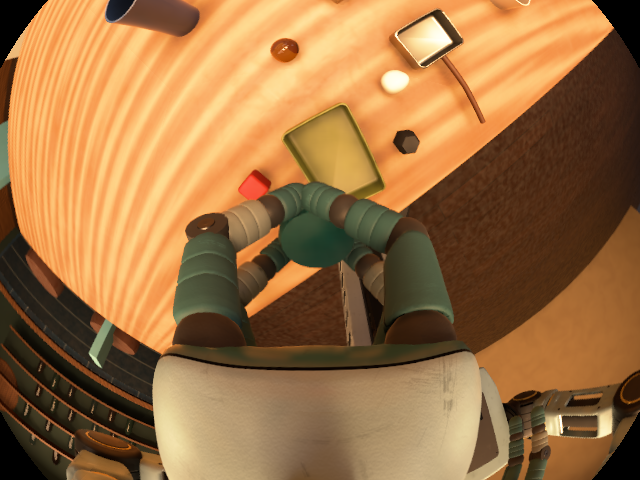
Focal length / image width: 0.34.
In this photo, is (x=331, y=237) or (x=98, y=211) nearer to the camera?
(x=331, y=237)

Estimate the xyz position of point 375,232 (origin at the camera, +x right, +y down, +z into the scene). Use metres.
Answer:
(0.021, -0.003, 0.081)

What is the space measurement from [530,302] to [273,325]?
357.8cm

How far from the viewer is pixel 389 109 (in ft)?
0.813

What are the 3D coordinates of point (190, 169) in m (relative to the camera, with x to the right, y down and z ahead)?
(-0.203, -0.110, 0.289)

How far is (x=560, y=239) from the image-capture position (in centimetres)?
137.4

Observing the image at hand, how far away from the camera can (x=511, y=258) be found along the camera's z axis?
148.5 cm

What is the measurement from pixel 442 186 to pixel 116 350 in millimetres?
2958

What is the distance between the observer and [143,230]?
13.88 inches

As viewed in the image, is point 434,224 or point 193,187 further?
point 434,224

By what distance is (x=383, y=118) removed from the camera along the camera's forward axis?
10.08 inches

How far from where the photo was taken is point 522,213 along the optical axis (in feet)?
3.921

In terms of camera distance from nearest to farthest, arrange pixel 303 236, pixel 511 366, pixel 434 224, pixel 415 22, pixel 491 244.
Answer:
pixel 303 236 < pixel 415 22 < pixel 434 224 < pixel 491 244 < pixel 511 366

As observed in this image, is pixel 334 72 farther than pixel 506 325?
No

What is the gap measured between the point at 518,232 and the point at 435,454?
2098 millimetres

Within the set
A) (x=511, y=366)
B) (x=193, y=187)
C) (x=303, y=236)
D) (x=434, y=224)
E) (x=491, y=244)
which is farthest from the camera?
(x=511, y=366)

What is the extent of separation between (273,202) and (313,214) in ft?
0.071

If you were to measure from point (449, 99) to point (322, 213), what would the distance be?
297 mm

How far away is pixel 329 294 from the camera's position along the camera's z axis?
1.622 m

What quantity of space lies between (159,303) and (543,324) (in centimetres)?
489.7

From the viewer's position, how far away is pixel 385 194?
32.6cm

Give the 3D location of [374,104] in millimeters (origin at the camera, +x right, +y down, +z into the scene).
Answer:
(72, -179, 245)

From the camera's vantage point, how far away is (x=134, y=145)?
250mm
